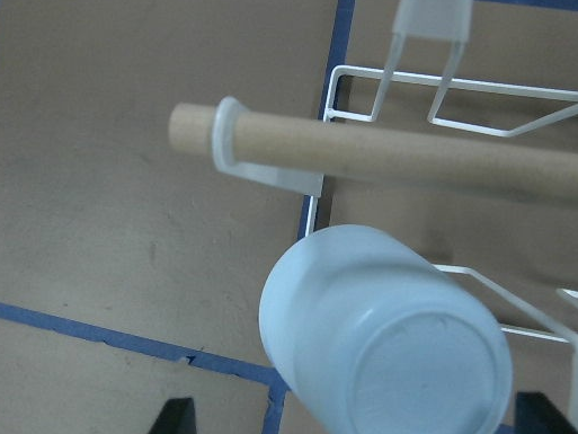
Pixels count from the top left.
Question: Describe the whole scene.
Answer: A pale-blue cup-like object sits by a white wire rack, with its flat round end towards the camera. A light wooden rod held by a white bracket crosses above it. The surface behind is greyish-brown with strips of blue tape, and dark gripper tips show at the bottom edge.

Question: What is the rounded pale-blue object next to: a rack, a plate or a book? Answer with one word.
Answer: Rack

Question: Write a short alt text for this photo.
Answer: A pale-blue cup beside a white wire rack and a wooden rod, on a greyish-brown surface marked with blue tape.

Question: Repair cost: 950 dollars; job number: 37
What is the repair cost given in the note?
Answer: The repair cost is 950 dollars.

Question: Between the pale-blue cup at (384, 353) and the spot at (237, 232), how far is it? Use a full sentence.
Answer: In the real scene, the spot at (237, 232) and the pale-blue cup at (384, 353) are separated by 18.9 centimeters, point to point.

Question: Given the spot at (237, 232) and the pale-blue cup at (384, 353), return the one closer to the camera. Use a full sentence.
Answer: Between the spot at (237, 232) and the pale-blue cup at (384, 353), the lens is nearest to the pale-blue cup at (384, 353).

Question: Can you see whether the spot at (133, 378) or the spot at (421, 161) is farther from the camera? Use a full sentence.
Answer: Comparing how far the spot at (133, 378) and the spot at (421, 161) are from the camera, the farther is the spot at (133, 378).

